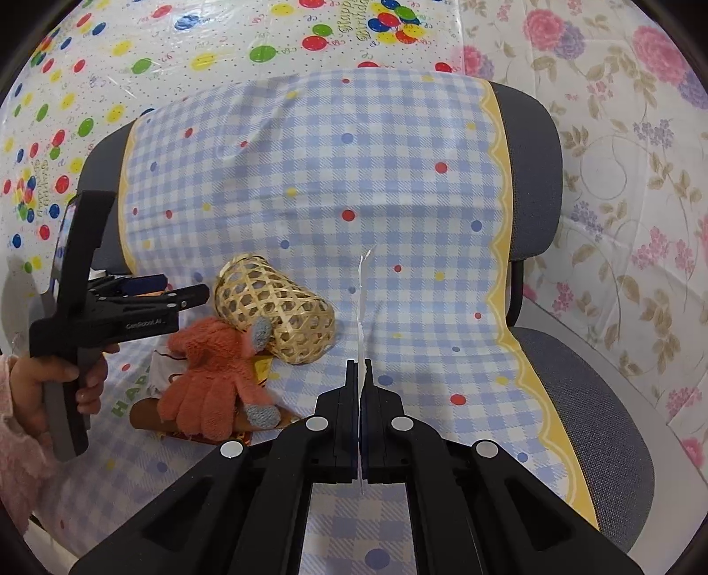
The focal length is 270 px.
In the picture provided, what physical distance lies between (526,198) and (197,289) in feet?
1.28

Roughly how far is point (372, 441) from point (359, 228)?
0.28m

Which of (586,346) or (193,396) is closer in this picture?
(193,396)

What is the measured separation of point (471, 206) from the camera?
29.9 cm

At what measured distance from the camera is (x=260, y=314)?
0.24 metres

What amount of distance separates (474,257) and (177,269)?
0.41 meters

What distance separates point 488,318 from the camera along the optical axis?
13.28 inches

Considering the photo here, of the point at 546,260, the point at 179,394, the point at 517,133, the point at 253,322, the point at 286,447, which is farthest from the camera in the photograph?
the point at 546,260

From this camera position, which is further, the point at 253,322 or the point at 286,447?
the point at 253,322

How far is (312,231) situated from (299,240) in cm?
2.0

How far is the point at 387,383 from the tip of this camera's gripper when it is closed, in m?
0.13

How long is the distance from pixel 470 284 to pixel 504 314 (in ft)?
0.22

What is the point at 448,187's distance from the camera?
0.29 meters

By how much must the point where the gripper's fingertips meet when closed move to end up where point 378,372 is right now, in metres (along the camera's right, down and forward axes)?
(0.020, 0.034, 0.137)

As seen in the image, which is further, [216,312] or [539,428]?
[216,312]

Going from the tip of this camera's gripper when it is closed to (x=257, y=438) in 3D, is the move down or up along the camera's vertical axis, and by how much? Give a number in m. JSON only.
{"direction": "down", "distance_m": 0.070}

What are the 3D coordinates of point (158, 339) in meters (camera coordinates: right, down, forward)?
(-0.278, 0.053, 0.305)

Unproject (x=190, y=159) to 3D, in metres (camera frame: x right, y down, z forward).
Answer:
(-0.215, -0.184, 0.269)

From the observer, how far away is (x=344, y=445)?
7.3 centimetres

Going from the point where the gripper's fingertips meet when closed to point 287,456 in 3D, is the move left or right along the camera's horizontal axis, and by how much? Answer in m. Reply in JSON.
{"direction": "left", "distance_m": 0.019}

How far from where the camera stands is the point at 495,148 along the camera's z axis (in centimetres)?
27.4

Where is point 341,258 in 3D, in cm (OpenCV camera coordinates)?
(-2.0, -5.4, 33.9)

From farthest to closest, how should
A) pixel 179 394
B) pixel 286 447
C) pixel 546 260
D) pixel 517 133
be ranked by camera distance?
pixel 546 260 > pixel 517 133 > pixel 179 394 > pixel 286 447

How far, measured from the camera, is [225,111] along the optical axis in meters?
0.25

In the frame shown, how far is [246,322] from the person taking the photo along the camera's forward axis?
0.25 m

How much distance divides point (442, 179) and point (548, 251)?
28.8 centimetres

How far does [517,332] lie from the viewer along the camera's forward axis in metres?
0.31
